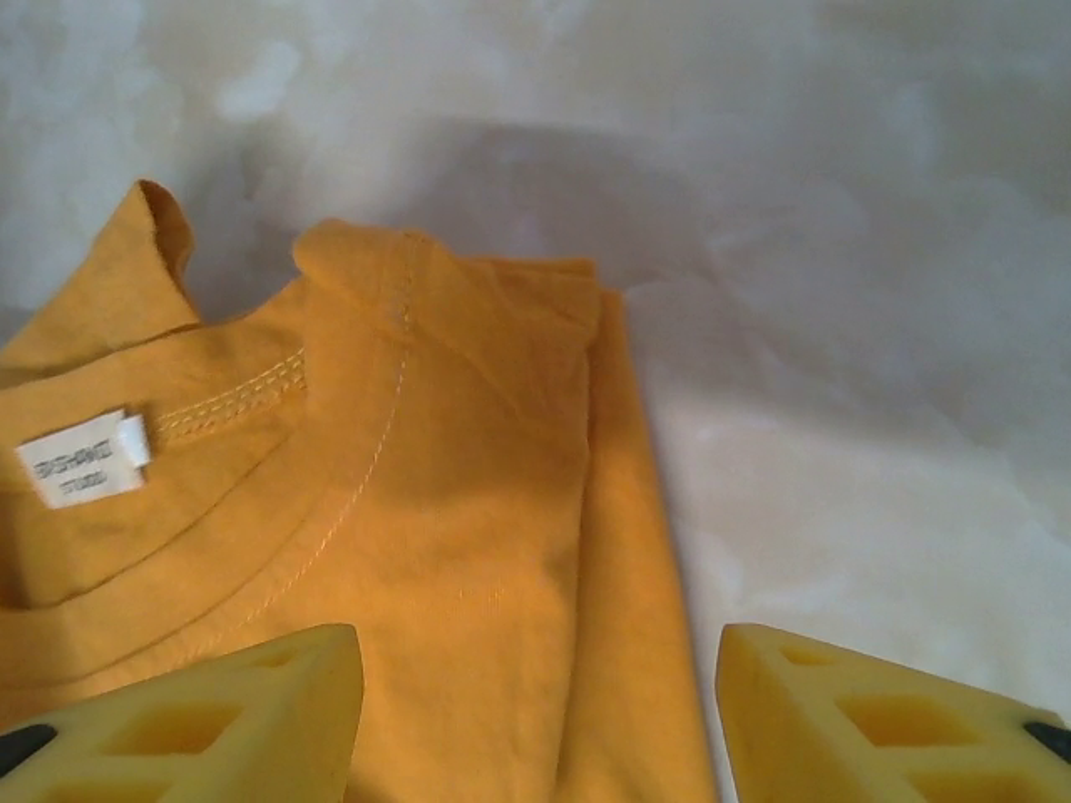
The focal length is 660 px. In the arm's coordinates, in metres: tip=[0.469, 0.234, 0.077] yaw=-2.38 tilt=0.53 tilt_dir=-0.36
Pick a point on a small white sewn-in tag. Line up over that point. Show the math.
Small white sewn-in tag: pixel (79, 464)
Going straight down, the gripper lands at: (594, 577)
Gap right in the image: about -0.112 m
Gap up in the image: about 0.025 m
Image right, in the arm's axes = (cos(yaw), sin(yaw)) = (cos(-2.38), sin(-2.38)) = (-0.724, -0.690)
Image up, in the arm's axes = (-sin(yaw), cos(yaw)) = (0.690, -0.724)
Move = gap right * image right + gap up * image up = -0.112 * (-0.724, -0.690) + 0.025 * (0.690, -0.724) = (0.098, 0.059) m
Target = tip + move = (0.469, 0.234) + (0.098, 0.059) = (0.567, 0.293) m
Length of the move = sqrt(0.098^2 + 0.059^2) = 0.114 m
Lined up already (within 0.02 m)? 0.114 >= 0.02, so no
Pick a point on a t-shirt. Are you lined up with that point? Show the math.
T-shirt: pixel (404, 452)
Going straight down, the gripper lands at: (594, 577)
Gap right in the image: about -0.035 m
Gap up in the image: about 0.027 m
Image right, in the arm's axes = (cos(yaw), sin(yaw)) = (cos(-2.38), sin(-2.38)) = (-0.724, -0.690)
Image up, in the arm's axes = (-sin(yaw), cos(yaw)) = (0.690, -0.724)
Move = gap right * image right + gap up * image up = -0.035 * (-0.724, -0.690) + 0.027 * (0.690, -0.724) = (0.044, 0.005) m
Target = tip + move = (0.469, 0.234) + (0.044, 0.005) = (0.513, 0.239) m
Length of the move = sqrt(0.044^2 + 0.005^2) = 0.044 m
Lined up (within 0.02 m)? 0.044 >= 0.02, so no
